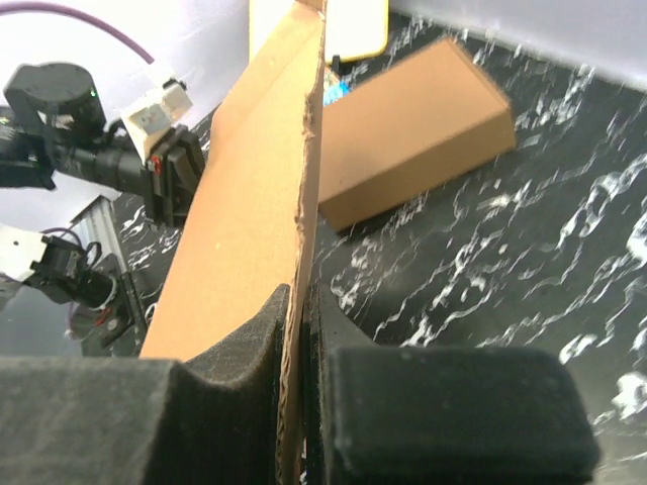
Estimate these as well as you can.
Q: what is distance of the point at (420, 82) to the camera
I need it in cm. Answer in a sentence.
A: Measured from the camera, the point at (420, 82) is 54.2cm away.
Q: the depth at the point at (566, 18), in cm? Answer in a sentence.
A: In this image, the depth of the point at (566, 18) is roughly 50.8cm.
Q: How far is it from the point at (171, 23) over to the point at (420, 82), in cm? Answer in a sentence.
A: The vector from the point at (171, 23) to the point at (420, 82) has a length of 54.0cm.
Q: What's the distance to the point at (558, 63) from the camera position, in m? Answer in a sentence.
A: The range from the camera to the point at (558, 63) is 0.534m.
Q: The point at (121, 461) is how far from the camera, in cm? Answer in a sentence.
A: The distance between the lens and the point at (121, 461) is 2.9cm.
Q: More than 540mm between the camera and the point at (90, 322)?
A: Yes
